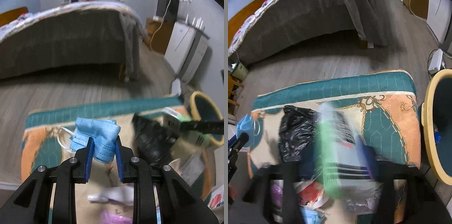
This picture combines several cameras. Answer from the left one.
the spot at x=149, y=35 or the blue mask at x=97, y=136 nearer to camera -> the blue mask at x=97, y=136
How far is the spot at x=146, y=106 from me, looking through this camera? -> 29.2 centimeters
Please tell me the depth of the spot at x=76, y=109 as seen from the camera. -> 26.1 centimeters
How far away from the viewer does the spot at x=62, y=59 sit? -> 56.9 centimeters
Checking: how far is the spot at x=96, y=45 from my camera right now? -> 50.9 centimeters
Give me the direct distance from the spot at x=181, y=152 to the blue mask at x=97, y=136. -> 24.0 centimeters
